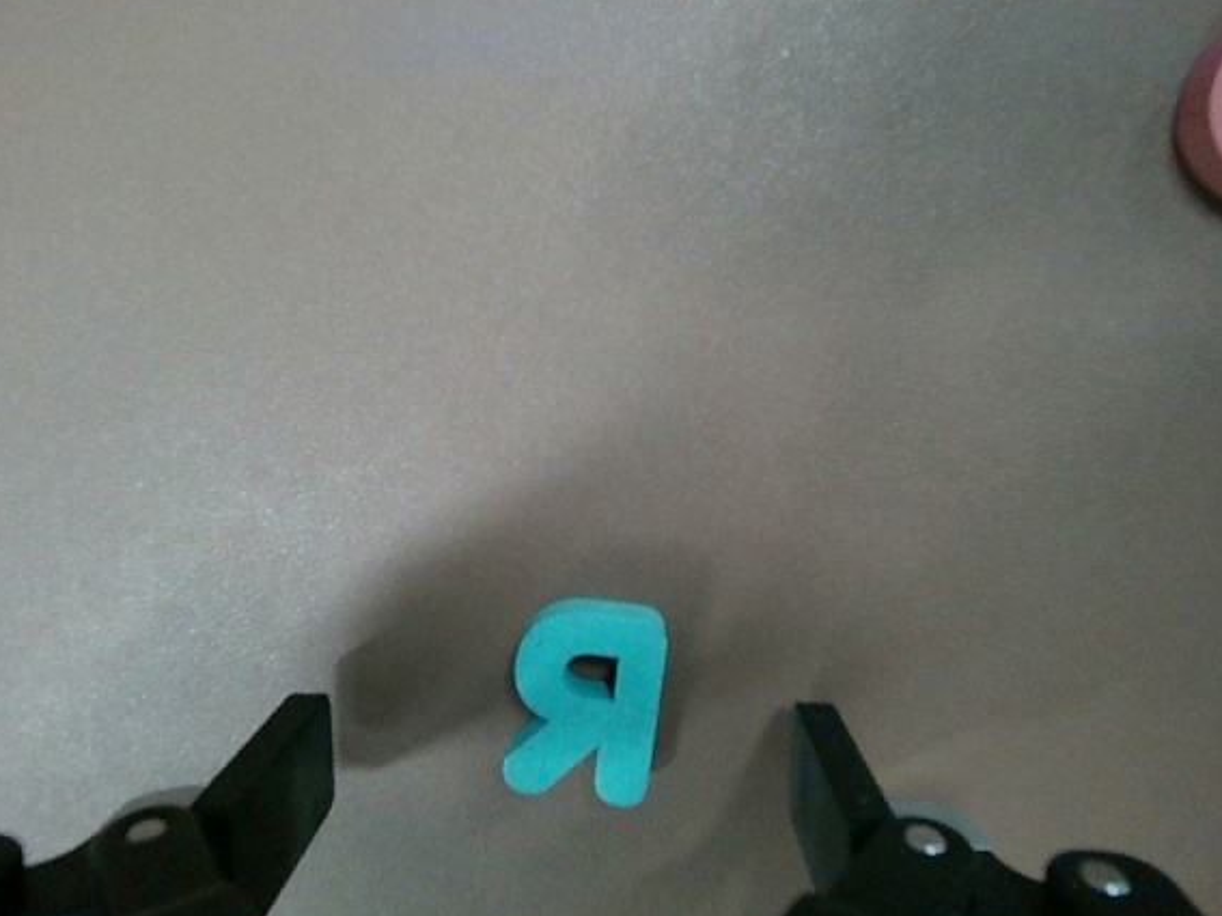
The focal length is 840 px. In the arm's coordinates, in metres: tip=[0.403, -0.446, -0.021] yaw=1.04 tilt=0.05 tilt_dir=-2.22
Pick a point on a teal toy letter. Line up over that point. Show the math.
Teal toy letter: pixel (587, 714)
Where the gripper would land: (562, 747)
Gap right in the picture ≈ 0.007 m
Gap up in the picture ≈ 0.016 m
Picture right, in the arm's axes = (cos(yaw), sin(yaw)) = (cos(1.04), sin(1.04)) = (0.506, 0.862)
Picture up, in the arm's axes = (-sin(yaw), cos(yaw)) = (-0.862, 0.506)
Move = gap right × picture right + gap up × picture up = 0.007 × (0.506, 0.862) + 0.016 × (-0.862, 0.506) = (-0.010, 0.014) m
Target = tip + move = (0.403, -0.446) + (-0.010, 0.014) = (0.393, -0.432) m
Length of the move = √((-0.010)² + 0.014²) = 0.017 m
Lined up before the move (within 0.02 m)? 0.017 < 0.02, so yes
